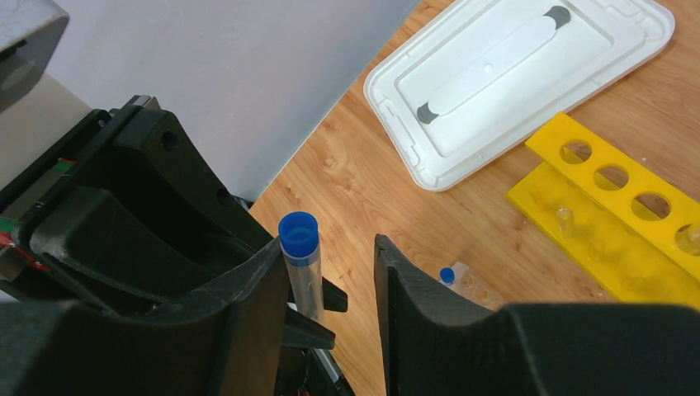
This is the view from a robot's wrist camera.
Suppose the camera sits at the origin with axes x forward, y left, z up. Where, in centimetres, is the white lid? (42.7, -18.8, 15.8)
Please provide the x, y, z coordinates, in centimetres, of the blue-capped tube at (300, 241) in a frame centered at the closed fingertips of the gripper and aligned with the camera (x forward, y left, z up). (-3.6, 0.9, 0.5)
